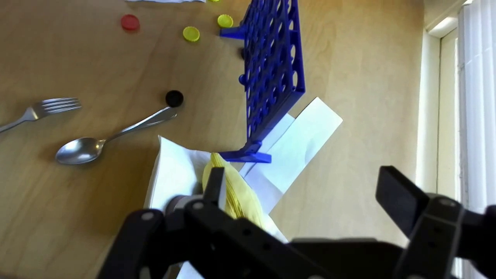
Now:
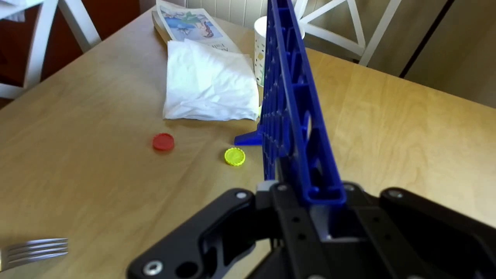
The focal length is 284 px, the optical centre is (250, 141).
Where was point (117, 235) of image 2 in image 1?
[113, 93]
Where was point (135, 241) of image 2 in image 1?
[128, 97]
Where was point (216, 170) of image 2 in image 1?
[177, 45]
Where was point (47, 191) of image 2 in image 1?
[45, 64]
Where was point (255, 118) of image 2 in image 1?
[205, 1]
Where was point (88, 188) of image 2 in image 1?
[79, 62]
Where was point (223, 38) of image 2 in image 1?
out of view
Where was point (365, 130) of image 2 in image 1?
hidden
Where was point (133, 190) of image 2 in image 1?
[115, 62]
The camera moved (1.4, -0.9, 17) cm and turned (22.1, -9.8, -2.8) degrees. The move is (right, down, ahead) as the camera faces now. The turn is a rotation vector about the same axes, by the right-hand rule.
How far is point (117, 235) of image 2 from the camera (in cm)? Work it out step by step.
In image 1: (113, 93)
Lens distortion: small
Corrected for the turn = (113, 93) rotated by (-22.1, 9.8, 2.8) degrees = (168, 199)
Shift in x = 168 - 117 = 51 px
Pixels from centre = 168 - 250 = -82 px
Depth = (focal length * move right - pixels from centre * move ahead) / shift = (284 * 1.4 - (-82) * 17) / 51 = (397.6 - (-1394)) / 51 = 1791.6 / 51 = 35.1 cm
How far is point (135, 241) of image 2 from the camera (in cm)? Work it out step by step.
In image 1: (128, 97)
Lens distortion: small
Corrected for the turn = (128, 97) rotated by (-22.1, 9.8, 2.8) degrees = (181, 203)
Shift in x = 181 - 135 = 46 px
Pixels from centre = 181 - 250 = -69 px
Depth = (focal length * move right - pixels from centre * move ahead) / shift = (284 * 1.4 - (-69) * 17) / 46 = (397.6 - (-1173)) / 46 = 1570.6 / 46 = 34.1 cm
